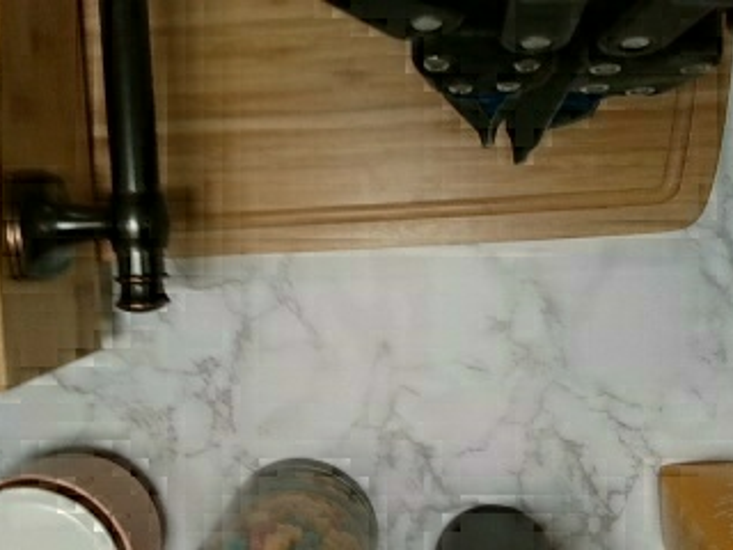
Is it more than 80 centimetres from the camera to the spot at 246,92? no
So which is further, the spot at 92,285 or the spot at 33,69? the spot at 92,285
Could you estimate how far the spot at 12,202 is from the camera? 31.8 centimetres
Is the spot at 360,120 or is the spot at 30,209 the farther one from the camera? the spot at 360,120
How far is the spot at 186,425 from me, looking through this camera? 43.6 centimetres
